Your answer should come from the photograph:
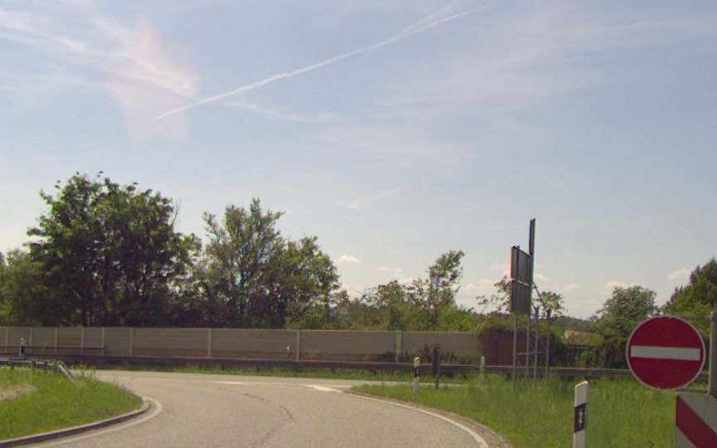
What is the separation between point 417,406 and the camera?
17.3 metres

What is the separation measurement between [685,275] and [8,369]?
5143cm

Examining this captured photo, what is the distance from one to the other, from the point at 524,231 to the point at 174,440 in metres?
14.3

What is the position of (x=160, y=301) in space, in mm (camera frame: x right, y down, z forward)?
(-11032, 4079, 44356)

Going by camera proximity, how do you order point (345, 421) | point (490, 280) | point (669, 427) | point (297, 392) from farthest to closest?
1. point (490, 280)
2. point (297, 392)
3. point (345, 421)
4. point (669, 427)

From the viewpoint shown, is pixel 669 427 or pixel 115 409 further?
pixel 115 409

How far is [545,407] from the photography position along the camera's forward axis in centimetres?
1523

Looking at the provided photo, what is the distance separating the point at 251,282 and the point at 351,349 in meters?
13.7

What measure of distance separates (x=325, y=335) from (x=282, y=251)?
11.6 m

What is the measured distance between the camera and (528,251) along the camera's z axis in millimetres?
23203

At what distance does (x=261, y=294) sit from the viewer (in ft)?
160

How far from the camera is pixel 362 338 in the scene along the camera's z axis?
38356 mm

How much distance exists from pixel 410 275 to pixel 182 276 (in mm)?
14188

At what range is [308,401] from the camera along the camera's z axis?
57.9 feet

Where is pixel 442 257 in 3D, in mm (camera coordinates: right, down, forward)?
(4243, 1713, 43525)

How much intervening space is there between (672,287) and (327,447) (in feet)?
193

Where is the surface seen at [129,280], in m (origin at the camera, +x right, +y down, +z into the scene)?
(-15.52, 3.57, 53.97)

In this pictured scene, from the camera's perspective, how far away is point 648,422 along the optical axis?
13.3 m

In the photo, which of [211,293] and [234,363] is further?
[211,293]

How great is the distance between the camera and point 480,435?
486 inches

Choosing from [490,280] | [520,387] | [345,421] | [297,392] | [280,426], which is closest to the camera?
[280,426]

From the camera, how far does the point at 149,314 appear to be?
1742 inches

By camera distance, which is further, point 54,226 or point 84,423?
point 54,226
